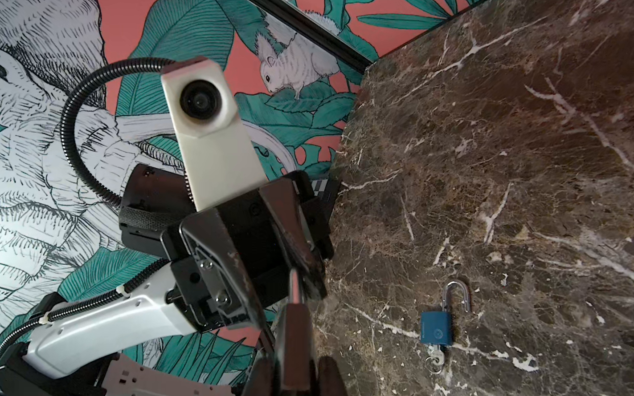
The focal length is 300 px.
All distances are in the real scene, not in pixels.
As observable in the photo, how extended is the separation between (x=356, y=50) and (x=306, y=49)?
0.436 ft

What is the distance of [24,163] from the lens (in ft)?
1.850

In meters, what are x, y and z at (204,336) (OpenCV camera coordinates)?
(-0.296, 0.339, 0.752)

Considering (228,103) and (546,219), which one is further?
(546,219)

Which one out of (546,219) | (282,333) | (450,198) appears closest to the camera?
(282,333)

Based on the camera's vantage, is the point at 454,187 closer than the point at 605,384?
No

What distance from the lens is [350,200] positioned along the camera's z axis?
0.660 meters

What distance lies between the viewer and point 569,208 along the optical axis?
0.310 metres

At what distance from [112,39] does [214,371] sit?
79.1 centimetres

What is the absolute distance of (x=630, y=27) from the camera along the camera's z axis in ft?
1.066

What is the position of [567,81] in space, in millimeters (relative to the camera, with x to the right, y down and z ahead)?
(273, -120, 357)

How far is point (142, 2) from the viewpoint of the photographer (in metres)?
0.643

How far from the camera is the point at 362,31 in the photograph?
0.752 metres

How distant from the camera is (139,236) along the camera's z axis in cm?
23.7

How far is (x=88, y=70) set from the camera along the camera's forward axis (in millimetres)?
602

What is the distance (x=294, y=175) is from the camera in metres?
0.204

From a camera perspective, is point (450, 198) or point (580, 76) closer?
point (580, 76)

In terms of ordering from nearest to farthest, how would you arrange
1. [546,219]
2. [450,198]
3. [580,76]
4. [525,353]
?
[525,353], [546,219], [580,76], [450,198]

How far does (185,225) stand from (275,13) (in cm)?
75.0

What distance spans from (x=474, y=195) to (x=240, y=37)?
63.9 cm

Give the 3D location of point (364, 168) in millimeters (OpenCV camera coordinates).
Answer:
(98, -57, 656)

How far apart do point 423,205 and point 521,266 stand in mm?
164

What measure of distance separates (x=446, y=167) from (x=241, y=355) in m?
0.685
